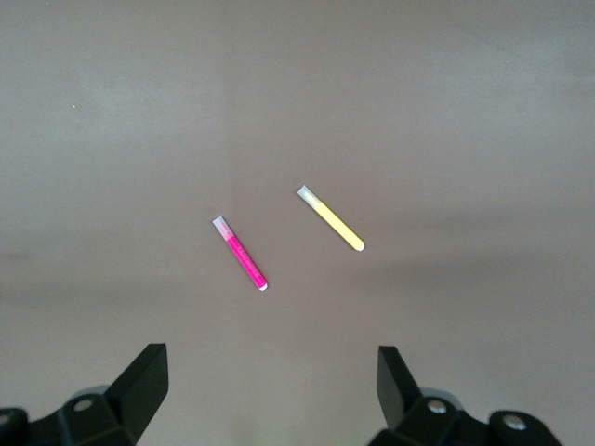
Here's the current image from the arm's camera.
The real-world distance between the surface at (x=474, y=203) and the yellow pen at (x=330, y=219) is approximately 22 cm.
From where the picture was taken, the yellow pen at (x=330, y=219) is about 54 cm away.
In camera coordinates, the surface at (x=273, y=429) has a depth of 63 cm.
